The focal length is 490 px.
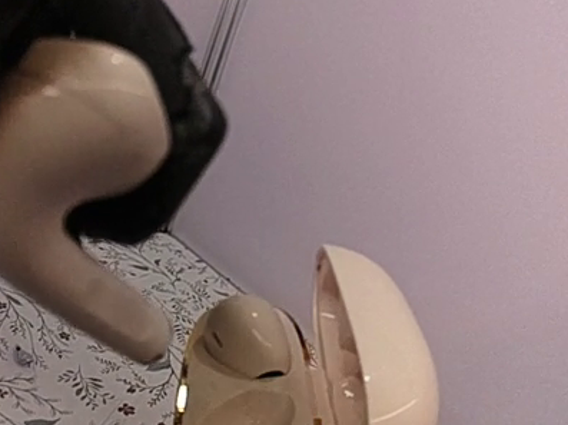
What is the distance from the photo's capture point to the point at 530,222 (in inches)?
21.35

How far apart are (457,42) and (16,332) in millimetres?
654

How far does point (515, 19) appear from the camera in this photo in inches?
21.70

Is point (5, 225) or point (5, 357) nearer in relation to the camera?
point (5, 225)

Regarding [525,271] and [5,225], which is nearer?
[5,225]

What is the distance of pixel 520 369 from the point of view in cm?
53.4

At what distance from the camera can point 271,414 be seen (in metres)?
0.074

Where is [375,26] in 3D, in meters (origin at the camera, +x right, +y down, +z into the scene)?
(0.140, -0.274, 0.683)

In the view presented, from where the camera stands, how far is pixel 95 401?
42.9 cm

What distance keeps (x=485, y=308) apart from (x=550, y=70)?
11.95 inches

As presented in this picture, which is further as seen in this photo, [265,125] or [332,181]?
[265,125]

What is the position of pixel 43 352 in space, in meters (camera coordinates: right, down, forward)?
(-0.254, 0.152, 0.462)

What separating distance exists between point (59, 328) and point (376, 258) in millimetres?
425

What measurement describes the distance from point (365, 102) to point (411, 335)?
2.140ft

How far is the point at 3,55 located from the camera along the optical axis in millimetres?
28

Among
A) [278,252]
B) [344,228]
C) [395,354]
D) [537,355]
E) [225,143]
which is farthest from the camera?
[225,143]

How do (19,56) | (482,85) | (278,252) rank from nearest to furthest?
(19,56)
(482,85)
(278,252)

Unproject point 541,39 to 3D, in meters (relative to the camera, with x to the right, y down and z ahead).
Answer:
(0.328, -0.213, 0.531)

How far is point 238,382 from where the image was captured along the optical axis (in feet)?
0.256

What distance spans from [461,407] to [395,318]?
596 mm

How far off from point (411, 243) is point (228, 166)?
0.370 metres

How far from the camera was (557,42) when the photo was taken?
519 millimetres

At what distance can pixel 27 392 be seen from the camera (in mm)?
397
